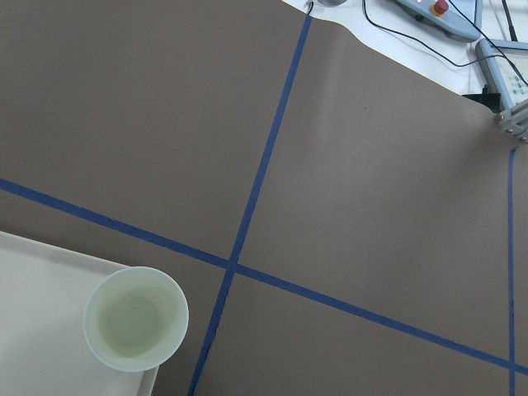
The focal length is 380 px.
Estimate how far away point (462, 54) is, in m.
0.85
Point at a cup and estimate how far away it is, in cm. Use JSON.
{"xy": [136, 313], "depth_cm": 36.3}
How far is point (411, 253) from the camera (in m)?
0.50
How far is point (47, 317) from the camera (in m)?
0.34
